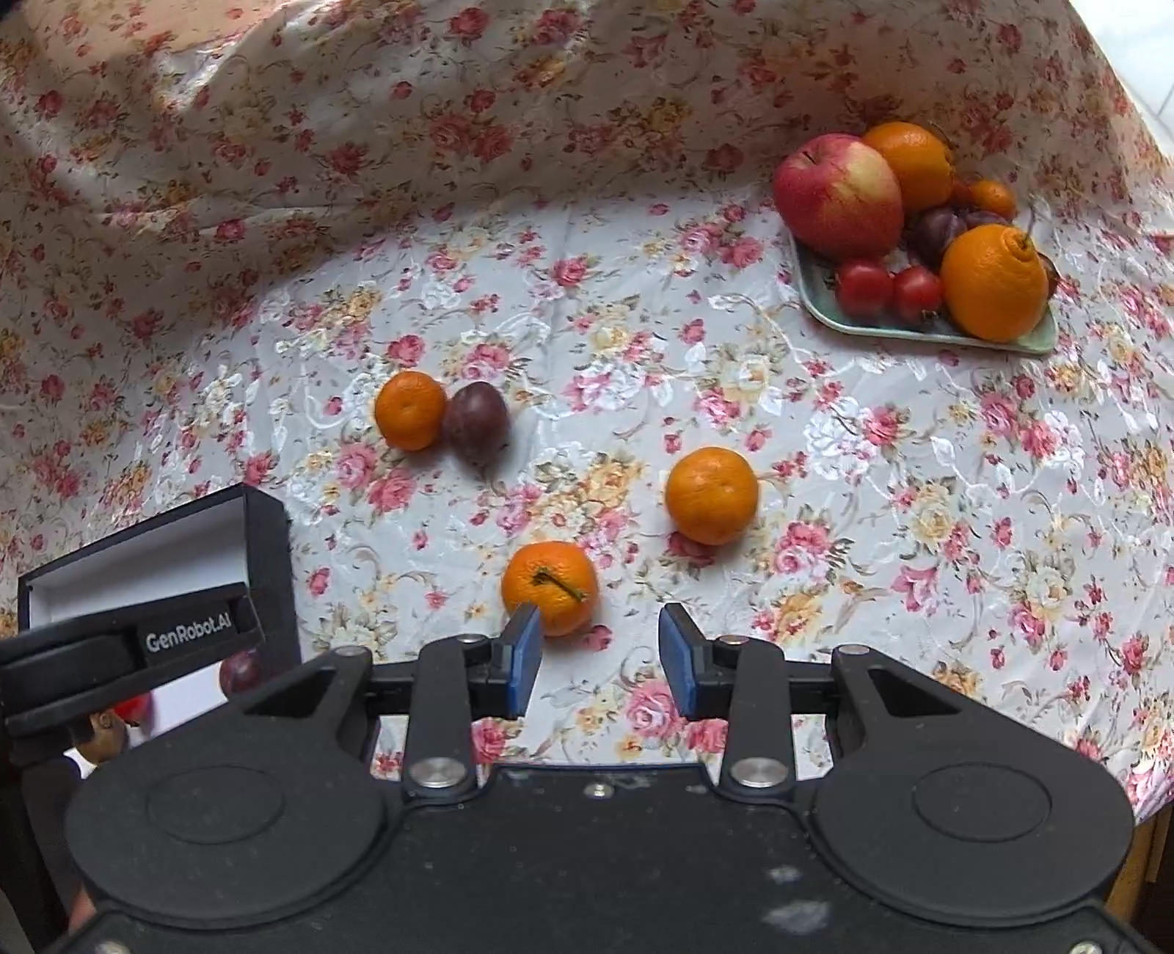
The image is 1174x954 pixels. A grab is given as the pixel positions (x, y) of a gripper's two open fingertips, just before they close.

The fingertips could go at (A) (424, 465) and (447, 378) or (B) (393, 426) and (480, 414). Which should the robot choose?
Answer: A

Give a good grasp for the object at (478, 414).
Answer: [[440, 376], [456, 479]]

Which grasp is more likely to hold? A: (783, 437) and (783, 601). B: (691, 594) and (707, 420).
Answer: B

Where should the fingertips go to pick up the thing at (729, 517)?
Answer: [[643, 489], [776, 519]]

